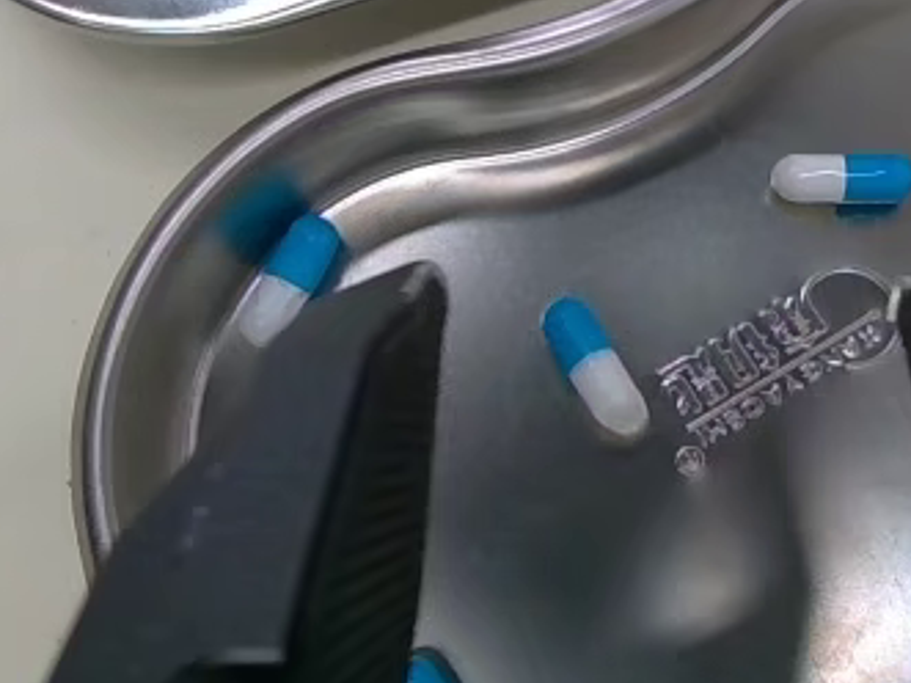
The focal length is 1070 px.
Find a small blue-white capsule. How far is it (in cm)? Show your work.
Pixel: (584, 356)
Edge pixels: (556, 304), (634, 440)
Span in the image = sqrt((634 - 556)^2 + (440 - 304)^2) = 157 px
Real span: about 2.2 cm
Distance = focal length * real span / span in the image = 1070 * 2.2 / 157 = 15.0 cm
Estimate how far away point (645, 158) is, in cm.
16.5
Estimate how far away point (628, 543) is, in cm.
14.7
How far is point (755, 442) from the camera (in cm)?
15.4
